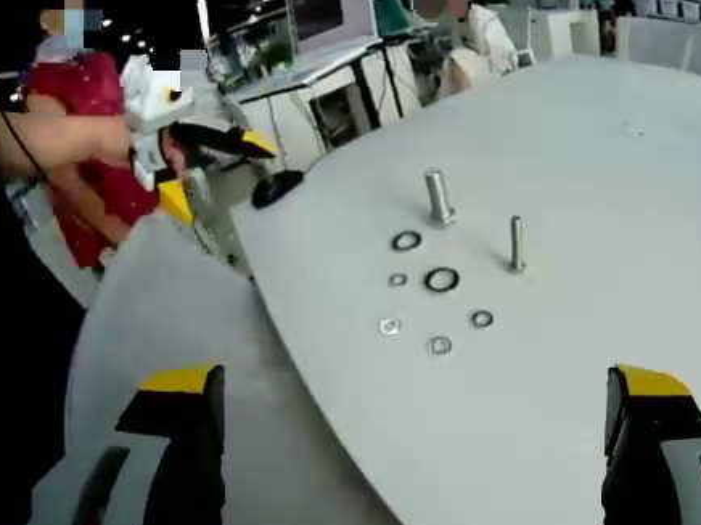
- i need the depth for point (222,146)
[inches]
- I'd estimate 14.3 in.
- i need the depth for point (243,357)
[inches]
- I'd estimate 12.8 in.
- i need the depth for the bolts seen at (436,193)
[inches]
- I'd estimate 13.7 in.
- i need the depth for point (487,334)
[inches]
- I'd estimate 10.0 in.
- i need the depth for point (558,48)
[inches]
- I'd estimate 92.5 in.
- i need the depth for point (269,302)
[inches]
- I'd estimate 15.0 in.
